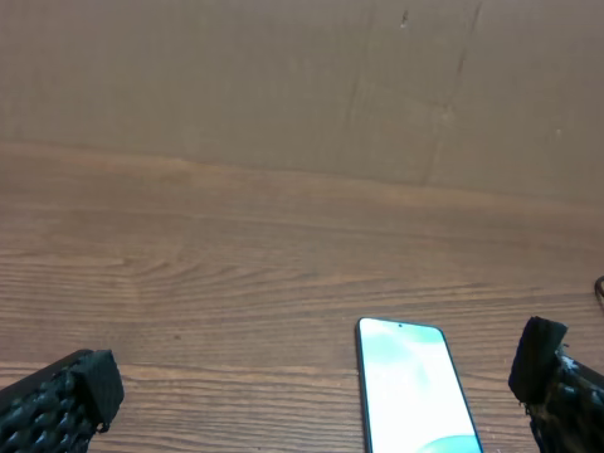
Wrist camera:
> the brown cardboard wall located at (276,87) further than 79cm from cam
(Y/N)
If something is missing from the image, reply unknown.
N
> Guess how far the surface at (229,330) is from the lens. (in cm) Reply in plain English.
Estimated at 32.6cm.
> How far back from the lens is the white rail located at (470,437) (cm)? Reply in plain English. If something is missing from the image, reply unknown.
unknown
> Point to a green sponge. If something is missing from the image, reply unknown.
unknown
